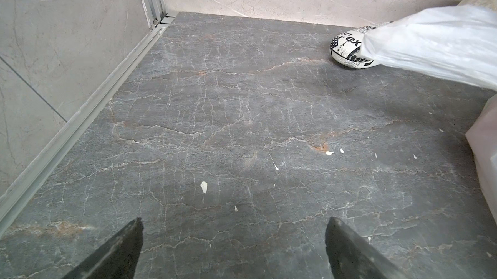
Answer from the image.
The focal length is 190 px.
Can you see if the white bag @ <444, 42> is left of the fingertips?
nope
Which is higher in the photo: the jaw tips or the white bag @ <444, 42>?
the white bag @ <444, 42>
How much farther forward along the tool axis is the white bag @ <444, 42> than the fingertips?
10.6 cm
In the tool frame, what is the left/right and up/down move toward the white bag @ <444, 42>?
17.6 cm to the right, then 7.7 cm up
